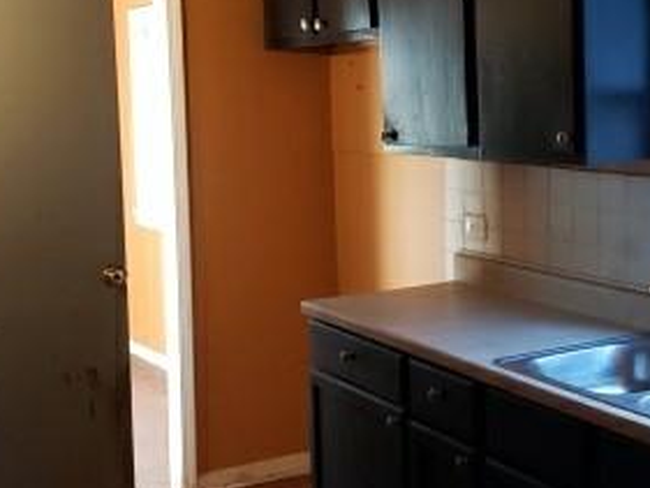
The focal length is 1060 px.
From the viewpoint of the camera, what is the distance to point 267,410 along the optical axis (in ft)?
13.7

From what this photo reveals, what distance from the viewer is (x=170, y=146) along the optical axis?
3.89 meters

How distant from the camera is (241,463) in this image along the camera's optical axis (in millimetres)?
4163

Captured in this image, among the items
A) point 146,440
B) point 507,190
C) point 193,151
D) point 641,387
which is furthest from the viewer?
point 146,440

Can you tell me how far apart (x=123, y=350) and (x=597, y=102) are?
200 cm

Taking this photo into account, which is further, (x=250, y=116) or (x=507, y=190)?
(x=250, y=116)

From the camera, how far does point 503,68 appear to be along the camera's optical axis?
2757 mm

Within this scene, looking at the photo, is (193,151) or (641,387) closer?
(641,387)

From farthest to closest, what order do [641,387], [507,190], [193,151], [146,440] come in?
[146,440] > [193,151] > [507,190] > [641,387]

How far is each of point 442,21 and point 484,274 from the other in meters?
0.86

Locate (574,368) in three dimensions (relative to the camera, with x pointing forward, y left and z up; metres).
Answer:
(2.62, -0.61, -0.30)

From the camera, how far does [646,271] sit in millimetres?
2807

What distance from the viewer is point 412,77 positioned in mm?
3123

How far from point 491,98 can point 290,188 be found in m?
1.40

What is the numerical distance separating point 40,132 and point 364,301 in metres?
1.26

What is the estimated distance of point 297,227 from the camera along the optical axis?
13.5ft

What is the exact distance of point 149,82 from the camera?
18.4 ft

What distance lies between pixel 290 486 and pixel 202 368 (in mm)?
572

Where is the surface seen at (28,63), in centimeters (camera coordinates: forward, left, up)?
(352, 99, 61)

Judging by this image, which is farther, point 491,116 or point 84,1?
point 84,1

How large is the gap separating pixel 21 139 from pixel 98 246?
0.45 meters

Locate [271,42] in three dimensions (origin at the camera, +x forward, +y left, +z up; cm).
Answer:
(390, 20, 75)

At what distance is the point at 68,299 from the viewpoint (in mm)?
3703
